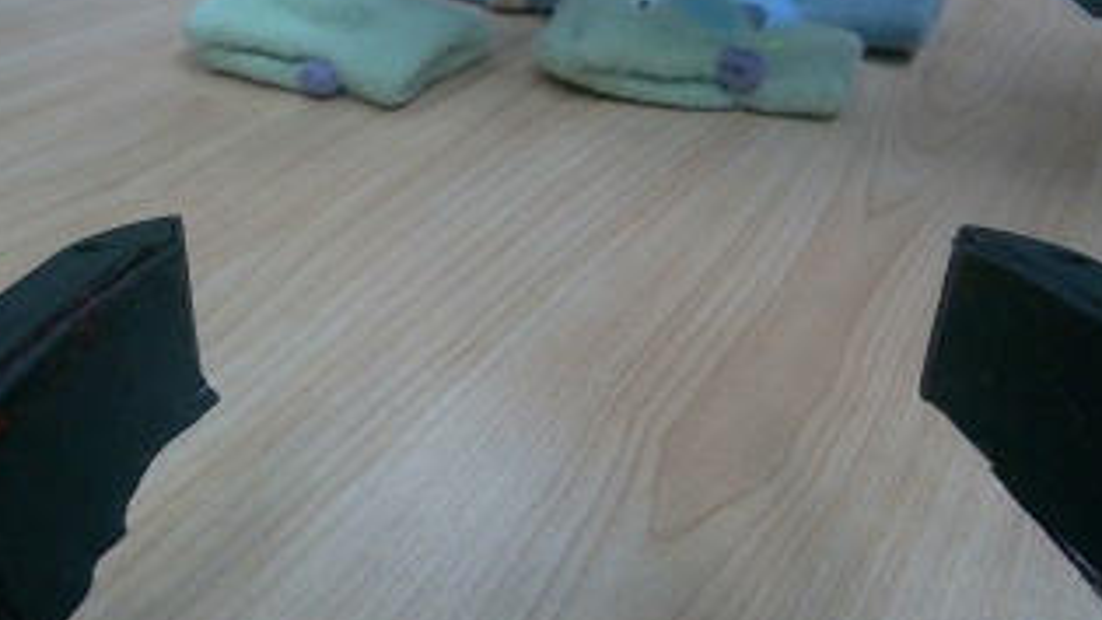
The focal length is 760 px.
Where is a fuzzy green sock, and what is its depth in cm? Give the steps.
Pixel: (316, 33)
Edges: (192, 9), (483, 54)
Apparent span = sqrt((483 - 192)**2 + (54 - 9)**2) = 294 px
True span ~ 11.6 cm
Distance = focal length * true span / apparent span = 760 * 11.6 / 294 = 30.0 cm
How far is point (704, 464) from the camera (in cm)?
15.4
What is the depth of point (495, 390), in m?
0.17
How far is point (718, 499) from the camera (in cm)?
14.7
